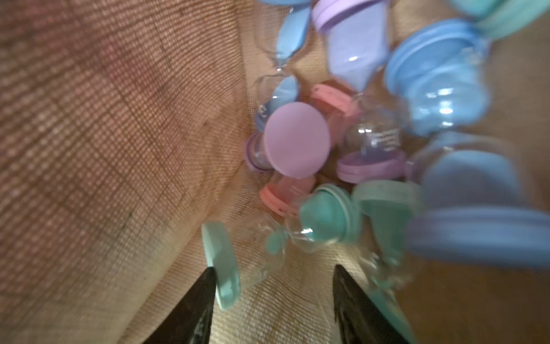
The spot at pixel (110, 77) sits 3.1 in from the camera.
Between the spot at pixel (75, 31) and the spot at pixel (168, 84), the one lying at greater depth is the spot at pixel (168, 84).
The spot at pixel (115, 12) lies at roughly 2.9 in from the camera.
